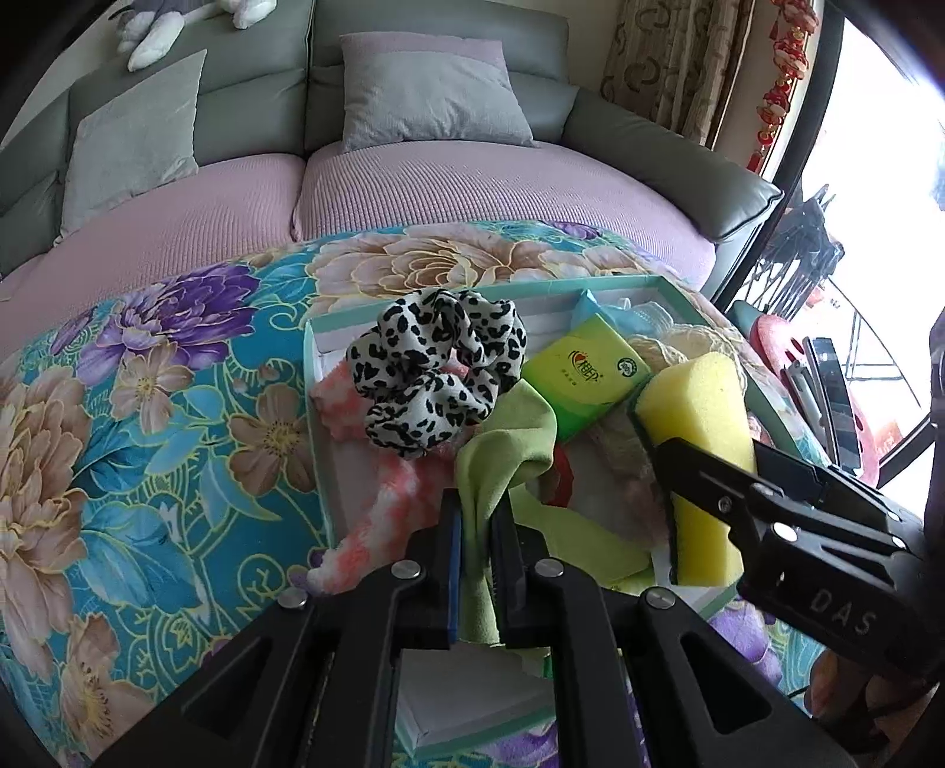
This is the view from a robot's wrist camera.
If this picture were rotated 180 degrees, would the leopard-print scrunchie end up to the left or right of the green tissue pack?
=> right
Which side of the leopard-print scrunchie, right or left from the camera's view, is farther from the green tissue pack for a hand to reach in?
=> left
